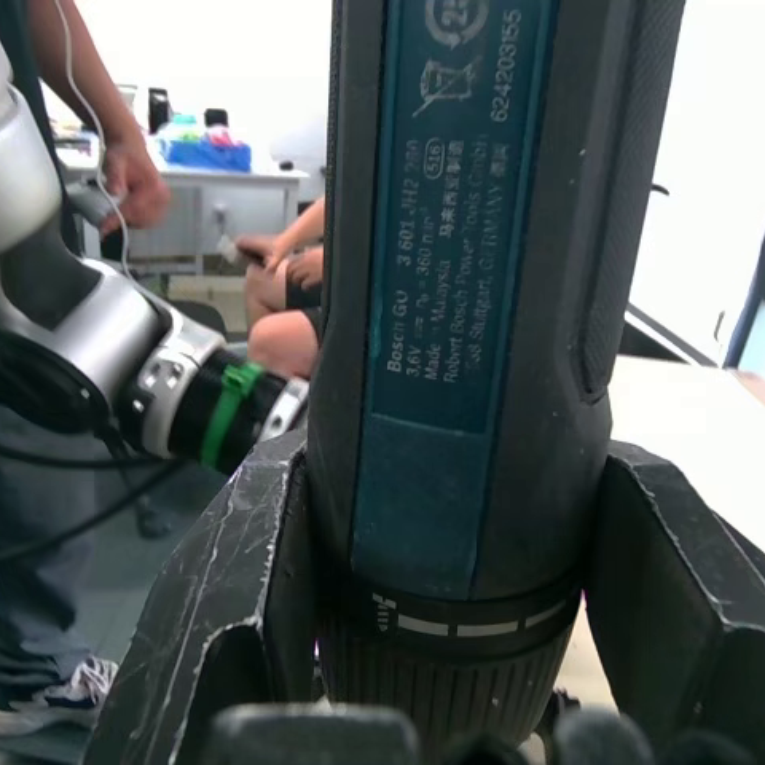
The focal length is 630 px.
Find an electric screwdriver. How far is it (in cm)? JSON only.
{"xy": [498, 123], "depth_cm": 5.8}
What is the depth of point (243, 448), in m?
0.28
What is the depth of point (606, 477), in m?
0.08
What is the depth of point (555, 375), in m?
0.07
